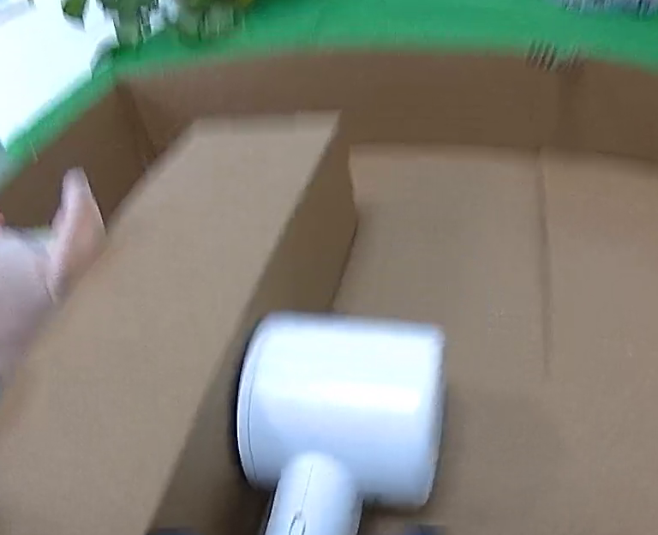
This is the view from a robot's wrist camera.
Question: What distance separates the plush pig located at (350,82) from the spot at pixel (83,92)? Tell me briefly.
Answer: I can't answer that: there isn't a plush pig in the photo.

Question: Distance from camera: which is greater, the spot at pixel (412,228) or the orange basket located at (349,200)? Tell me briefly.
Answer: No orange basket in view, so I can't say.

